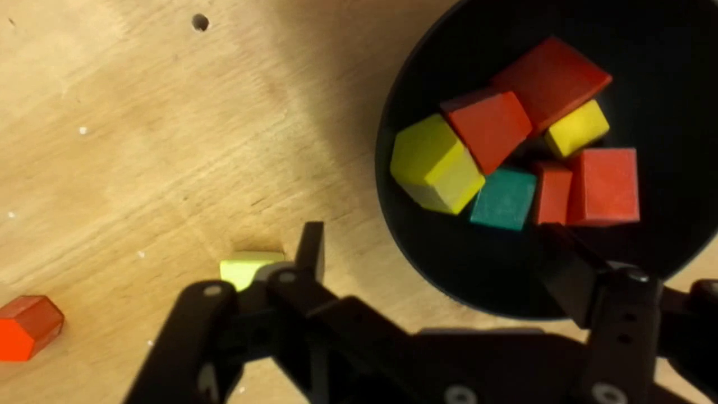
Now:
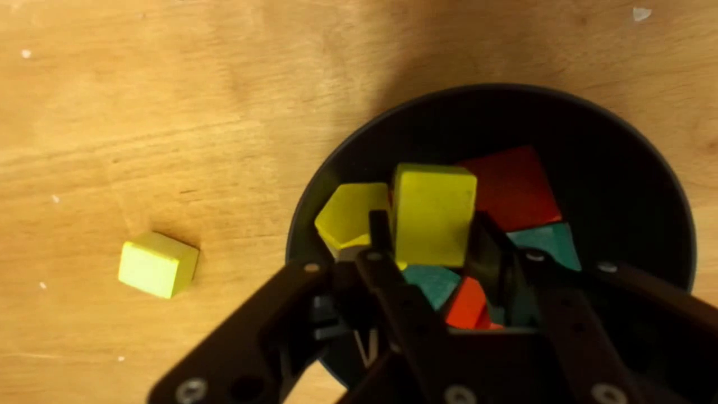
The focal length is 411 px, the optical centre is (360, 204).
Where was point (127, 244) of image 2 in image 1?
[223, 264]
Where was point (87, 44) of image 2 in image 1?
[133, 100]
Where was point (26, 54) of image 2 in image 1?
[83, 130]
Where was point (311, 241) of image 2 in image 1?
[392, 188]
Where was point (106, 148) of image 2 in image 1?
[174, 190]
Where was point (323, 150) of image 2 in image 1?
[367, 116]
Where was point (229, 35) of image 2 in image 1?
[254, 45]
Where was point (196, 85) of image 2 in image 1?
[237, 101]
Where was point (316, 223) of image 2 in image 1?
[392, 170]
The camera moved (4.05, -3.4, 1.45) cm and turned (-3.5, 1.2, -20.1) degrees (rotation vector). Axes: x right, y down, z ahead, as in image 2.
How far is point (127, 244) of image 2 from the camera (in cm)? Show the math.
In image 1: (223, 264)
Lens distortion: small
With the camera's turn undone = (223, 264) rotated by (3.5, -1.2, 20.1) degrees = (206, 187)
Disparity in x = 206 - 127 = 79 px
Pixels from centre = 206 - 360 = -154 px
Depth = (focal length * move right - pixels from centre * move ahead) / disparity = (411 * 4.05 - (-154) * 1.45) / 79 = (1664.55 - (-223.3)) / 79 = 1887.85 / 79 = 23.9 cm
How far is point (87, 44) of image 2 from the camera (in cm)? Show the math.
In image 1: (133, 100)
Lens distortion: small
With the camera's turn undone = (133, 100) rotated by (3.5, -1.2, 20.1) degrees = (172, -4)
Disparity in x = 172 - 87 = 85 px
Pixels from centre = 172 - 360 = -188 px
Depth = (focal length * move right - pixels from centre * move ahead) / disparity = (411 * 4.05 - (-188) * 1.45) / 85 = (1664.55 - (-272.6)) / 85 = 1937.15 / 85 = 22.8 cm
